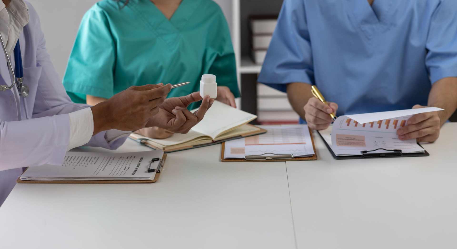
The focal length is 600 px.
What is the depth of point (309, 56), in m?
1.738
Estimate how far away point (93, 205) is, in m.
1.153
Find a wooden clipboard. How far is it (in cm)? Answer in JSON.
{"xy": [98, 181], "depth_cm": 123.8}
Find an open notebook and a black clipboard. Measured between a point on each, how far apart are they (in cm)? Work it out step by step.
Open notebook: at (208, 130), depth ~ 148.2 cm
Black clipboard: at (377, 154), depth ~ 133.4 cm
Difference across the image ~ 38.6 cm
Depth difference = 148.2 - 133.4 = 14.8 cm
Straight-line distance = sqrt(difference across the image**2 + depth difference**2) = sqrt(38.6**2 + 14.8**2) = 41.3 cm
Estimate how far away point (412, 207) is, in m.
1.127
